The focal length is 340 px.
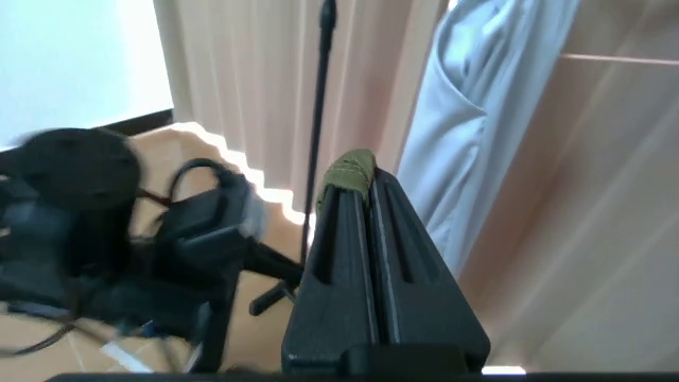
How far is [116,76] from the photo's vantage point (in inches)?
60.74

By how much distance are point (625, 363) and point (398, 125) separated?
0.638 metres

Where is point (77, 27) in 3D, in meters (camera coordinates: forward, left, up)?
(1.353, 1.037, 0.664)

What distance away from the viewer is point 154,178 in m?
1.321

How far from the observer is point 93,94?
1522 mm

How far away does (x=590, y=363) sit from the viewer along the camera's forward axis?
0.709 metres

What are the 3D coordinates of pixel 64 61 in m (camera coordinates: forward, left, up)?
(1.380, 1.114, 0.539)

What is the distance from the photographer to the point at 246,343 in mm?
915

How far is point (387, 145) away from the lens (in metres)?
0.818

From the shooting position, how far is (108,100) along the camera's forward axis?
156.9cm

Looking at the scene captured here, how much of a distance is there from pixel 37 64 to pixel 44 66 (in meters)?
0.020

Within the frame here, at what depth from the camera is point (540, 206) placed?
63.2 centimetres

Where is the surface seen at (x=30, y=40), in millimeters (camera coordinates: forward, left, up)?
(1272, 1152, 572)

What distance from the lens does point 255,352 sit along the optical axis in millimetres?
895
